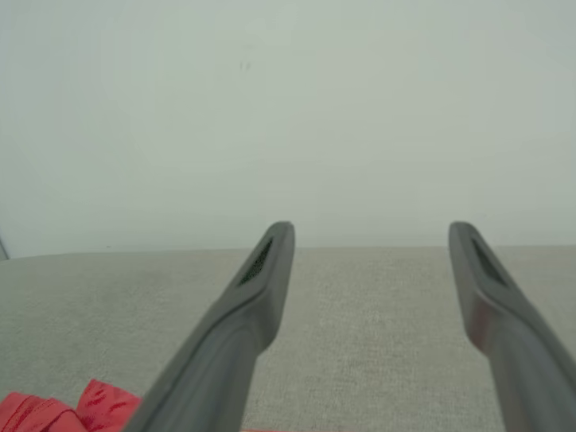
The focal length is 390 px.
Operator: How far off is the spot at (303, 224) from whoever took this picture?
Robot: Its depth is about 0.713 m.
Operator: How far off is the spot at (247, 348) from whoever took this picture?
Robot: Its depth is about 0.080 m.
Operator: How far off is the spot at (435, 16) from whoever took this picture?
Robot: Its depth is about 0.525 m.
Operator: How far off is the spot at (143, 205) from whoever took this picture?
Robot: Its depth is about 0.819 m.
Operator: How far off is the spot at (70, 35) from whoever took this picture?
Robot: Its depth is about 0.732 m.
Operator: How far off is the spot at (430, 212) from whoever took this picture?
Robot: Its depth is about 0.629 m.
